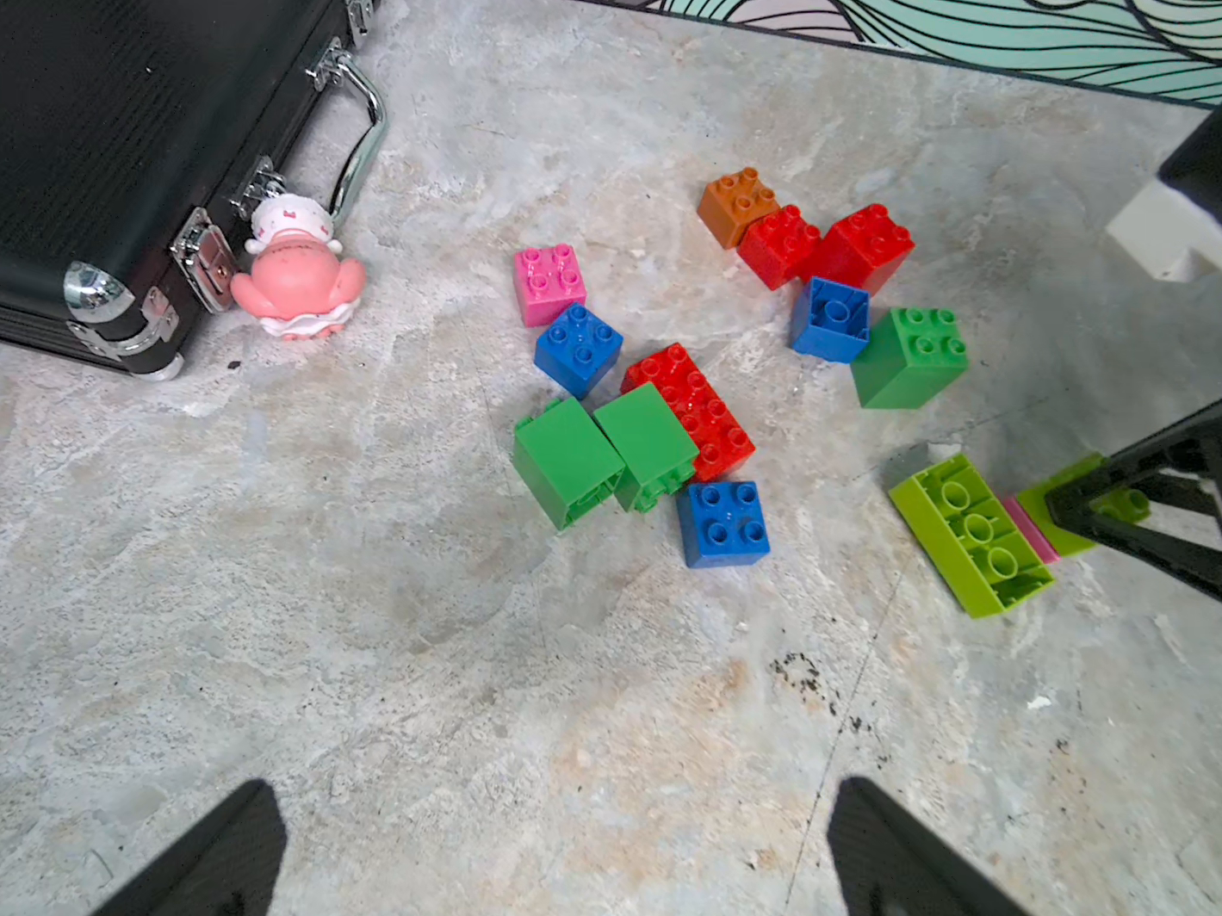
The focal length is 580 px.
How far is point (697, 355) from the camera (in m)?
0.310
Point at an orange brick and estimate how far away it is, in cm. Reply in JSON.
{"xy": [735, 205], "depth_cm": 32.4}
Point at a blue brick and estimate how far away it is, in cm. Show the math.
Location: (724, 531)
Edges: (682, 530), (762, 518)
Size in pixels = √((762 − 682)² + (530 − 518)²) = 81 px
Physical size ≈ 3.5 cm
Depth = focal length × physical size ÷ size in pixels = 580 × 3.5 ÷ 81 = 25.1 cm
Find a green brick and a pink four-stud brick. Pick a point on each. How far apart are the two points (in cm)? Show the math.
Green brick: at (989, 564), depth ≈ 25.5 cm
Pink four-stud brick: at (546, 269), depth ≈ 29.8 cm
Difference across the image ≈ 23.8 cm
Depth difference = 29.8 − 25.5 = 4.3 cm
Distance = √(difference across the image² + depth difference²) = √(23.8² + 4.3²) = 24.2 cm
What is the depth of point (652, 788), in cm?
22.8
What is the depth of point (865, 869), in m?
0.085
